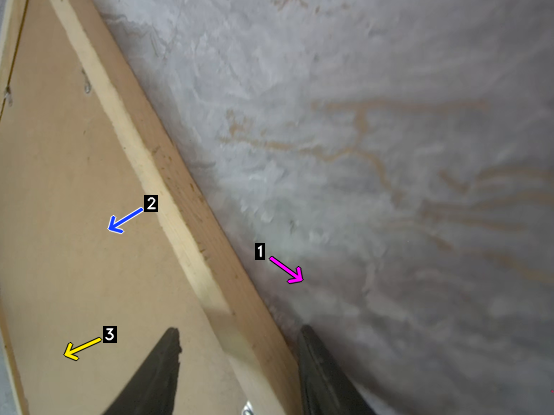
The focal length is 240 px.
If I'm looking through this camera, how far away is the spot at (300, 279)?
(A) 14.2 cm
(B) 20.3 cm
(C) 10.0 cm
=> (C)
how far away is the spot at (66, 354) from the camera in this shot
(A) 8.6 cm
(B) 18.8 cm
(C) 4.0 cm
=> (B)
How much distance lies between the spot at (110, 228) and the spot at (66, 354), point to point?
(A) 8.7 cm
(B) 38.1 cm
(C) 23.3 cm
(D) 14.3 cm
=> (D)
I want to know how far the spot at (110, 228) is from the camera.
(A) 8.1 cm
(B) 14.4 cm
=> (B)
